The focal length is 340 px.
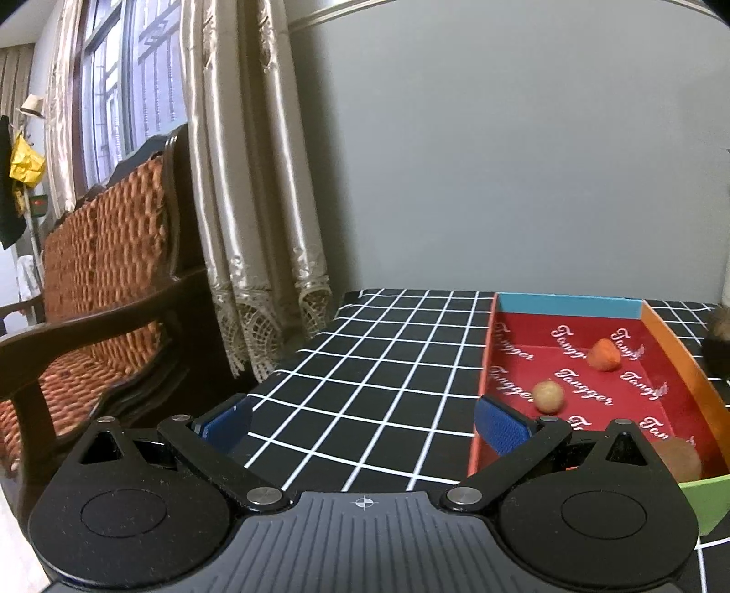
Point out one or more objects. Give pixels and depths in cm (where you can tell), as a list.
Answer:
- checked tabletop (388, 365): 33.0 cm
- wicker chair (100, 255): 75.0 cm
- curtain (256, 182): 54.3 cm
- small tan round fruit (547, 396): 21.5 cm
- brown fruit (680, 456)
- red box (566, 304): 29.1 cm

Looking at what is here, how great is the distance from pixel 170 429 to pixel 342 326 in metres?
0.352

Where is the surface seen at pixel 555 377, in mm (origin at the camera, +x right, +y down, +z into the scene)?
(168, 57, 263)

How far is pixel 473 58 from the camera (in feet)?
1.298

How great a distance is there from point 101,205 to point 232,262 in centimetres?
64.6

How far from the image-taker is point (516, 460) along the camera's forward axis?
0.232ft

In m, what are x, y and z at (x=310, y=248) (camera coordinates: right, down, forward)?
(-0.092, -0.110, 0.566)

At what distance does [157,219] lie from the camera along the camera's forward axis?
58.1 cm

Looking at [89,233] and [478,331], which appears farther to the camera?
[89,233]

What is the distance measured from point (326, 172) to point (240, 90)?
22.1 cm

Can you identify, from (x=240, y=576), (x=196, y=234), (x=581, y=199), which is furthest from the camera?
(x=196, y=234)

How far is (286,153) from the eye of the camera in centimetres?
50.6

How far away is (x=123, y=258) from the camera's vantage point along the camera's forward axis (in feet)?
2.165

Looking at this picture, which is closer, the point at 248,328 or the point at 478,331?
the point at 478,331

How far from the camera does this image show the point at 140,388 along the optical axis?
20.96 inches

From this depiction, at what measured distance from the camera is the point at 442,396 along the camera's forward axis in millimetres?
272

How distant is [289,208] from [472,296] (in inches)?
12.83

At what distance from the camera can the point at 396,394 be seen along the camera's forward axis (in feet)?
0.930
